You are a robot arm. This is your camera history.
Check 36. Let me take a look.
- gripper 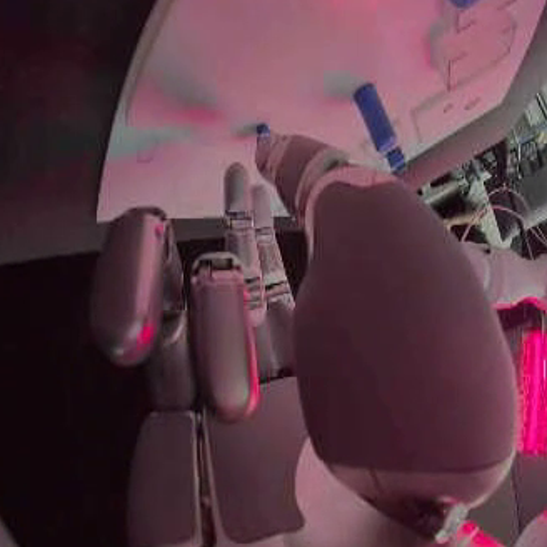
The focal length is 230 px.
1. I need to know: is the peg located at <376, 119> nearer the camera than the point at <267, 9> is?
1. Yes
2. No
2.
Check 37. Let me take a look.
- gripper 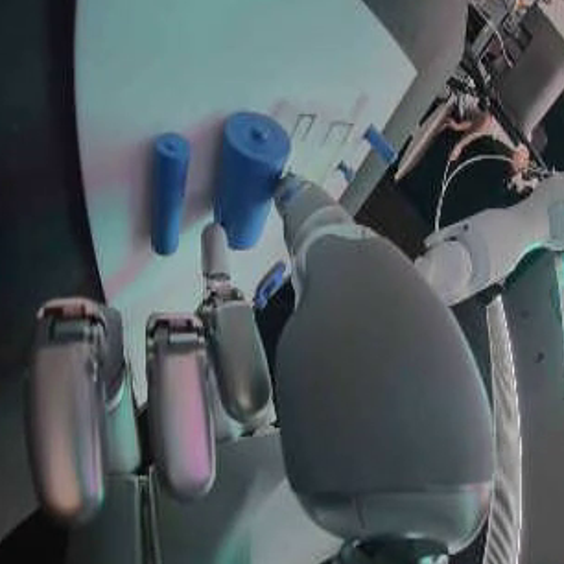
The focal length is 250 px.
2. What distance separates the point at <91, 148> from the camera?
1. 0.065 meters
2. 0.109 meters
1.
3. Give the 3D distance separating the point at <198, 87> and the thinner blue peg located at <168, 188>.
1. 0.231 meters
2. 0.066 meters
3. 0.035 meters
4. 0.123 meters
3.
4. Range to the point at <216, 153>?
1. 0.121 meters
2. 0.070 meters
1.
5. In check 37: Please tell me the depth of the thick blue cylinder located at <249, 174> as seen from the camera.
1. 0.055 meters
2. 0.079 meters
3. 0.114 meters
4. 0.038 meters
3.
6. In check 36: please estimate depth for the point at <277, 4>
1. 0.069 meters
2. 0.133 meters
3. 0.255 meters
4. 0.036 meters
1.
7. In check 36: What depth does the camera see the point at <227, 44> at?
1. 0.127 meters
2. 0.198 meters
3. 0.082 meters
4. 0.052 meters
3.
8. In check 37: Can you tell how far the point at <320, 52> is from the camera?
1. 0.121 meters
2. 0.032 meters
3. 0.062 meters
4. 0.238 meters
1.
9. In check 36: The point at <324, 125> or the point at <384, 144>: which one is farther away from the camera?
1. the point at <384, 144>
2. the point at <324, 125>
2.
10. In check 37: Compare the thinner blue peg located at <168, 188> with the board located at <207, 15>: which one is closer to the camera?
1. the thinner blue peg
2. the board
2.
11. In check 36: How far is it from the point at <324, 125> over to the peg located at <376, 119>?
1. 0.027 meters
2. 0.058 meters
2.
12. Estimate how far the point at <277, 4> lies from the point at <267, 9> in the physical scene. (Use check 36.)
0.005 meters.
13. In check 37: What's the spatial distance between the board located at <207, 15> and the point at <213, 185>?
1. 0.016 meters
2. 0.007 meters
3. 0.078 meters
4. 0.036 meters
3.
